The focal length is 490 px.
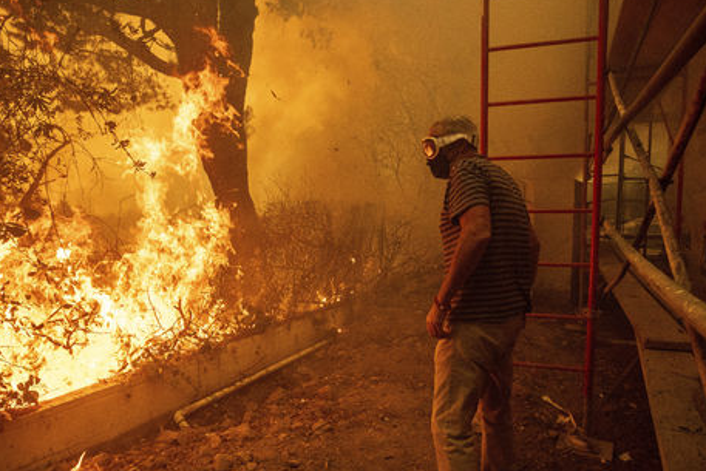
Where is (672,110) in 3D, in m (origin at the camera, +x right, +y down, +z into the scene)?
(5.17, -2.00, 8.03)

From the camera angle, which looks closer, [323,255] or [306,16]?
[323,255]

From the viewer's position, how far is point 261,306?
6.93 meters

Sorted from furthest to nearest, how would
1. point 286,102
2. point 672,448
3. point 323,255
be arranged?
point 286,102
point 323,255
point 672,448

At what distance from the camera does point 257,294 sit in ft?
23.6

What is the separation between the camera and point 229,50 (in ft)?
27.4

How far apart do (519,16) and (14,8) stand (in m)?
11.1

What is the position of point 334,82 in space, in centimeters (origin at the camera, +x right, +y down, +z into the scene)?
(-51, -413, 1355)

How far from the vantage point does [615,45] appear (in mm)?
5925

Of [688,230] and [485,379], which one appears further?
[688,230]

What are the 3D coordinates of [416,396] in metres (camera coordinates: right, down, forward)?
(0.70, 1.78, 5.31)

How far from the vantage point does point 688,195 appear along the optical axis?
6.46m

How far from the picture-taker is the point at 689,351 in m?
3.78

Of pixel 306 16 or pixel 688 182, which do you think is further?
pixel 306 16

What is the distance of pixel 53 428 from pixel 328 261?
4734 millimetres

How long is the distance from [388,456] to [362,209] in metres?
7.01

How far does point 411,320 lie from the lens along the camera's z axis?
7671 millimetres

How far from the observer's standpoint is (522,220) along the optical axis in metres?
3.16

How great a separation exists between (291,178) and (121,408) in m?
10.3

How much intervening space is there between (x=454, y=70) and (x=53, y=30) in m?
9.56

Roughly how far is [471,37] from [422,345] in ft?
31.3

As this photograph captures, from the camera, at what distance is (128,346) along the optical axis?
5.19m

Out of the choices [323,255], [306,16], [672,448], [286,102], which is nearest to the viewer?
[672,448]
